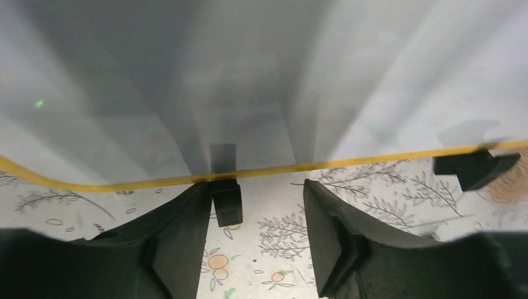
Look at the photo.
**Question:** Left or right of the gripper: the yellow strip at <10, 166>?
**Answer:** left

